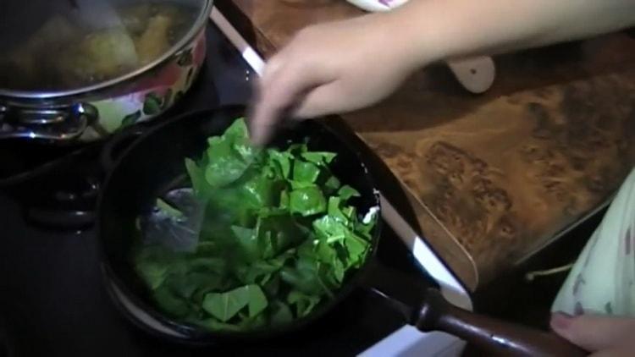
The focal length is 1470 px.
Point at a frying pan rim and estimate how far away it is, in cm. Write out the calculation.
Position in the image: (192, 328)
Opposite edges: (98, 239), (375, 249)
Size in the image = sqrt((375 - 98)^2 + (249 - 239)^2) = 277 px
Actual size ≈ 25.5 cm
Distance = focal length * actual size / size in the image = 1470 * 25.5 / 277 = 135.3 cm
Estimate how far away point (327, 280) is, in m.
1.40
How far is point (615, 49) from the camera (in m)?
1.66
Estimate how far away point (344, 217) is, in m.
1.45
